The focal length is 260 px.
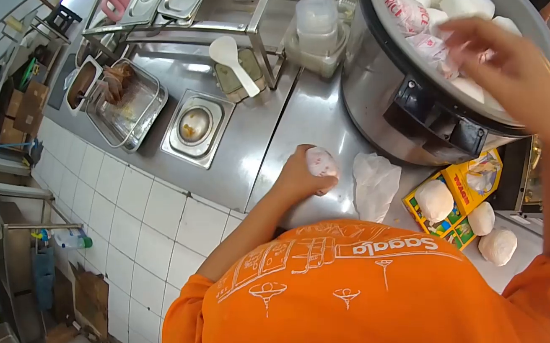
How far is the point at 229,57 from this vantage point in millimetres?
540

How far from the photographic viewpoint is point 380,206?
50.2cm

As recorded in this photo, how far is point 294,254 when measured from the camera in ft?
0.720

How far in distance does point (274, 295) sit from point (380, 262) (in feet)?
0.299

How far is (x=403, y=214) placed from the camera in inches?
20.65

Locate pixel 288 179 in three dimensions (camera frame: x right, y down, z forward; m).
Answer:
(0.025, 0.014, 0.466)

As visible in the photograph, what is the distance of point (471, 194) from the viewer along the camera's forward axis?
45.0 centimetres

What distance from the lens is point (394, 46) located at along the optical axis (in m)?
0.248

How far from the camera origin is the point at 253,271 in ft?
0.694

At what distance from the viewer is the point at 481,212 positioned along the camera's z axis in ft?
1.417

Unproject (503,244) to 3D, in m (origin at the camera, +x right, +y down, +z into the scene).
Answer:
(0.504, 0.168, 0.389)

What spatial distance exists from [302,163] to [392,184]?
199 mm

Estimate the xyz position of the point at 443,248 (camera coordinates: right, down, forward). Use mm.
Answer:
(145, 69, 183)

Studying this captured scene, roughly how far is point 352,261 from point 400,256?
0.136 feet

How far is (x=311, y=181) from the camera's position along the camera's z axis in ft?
1.557
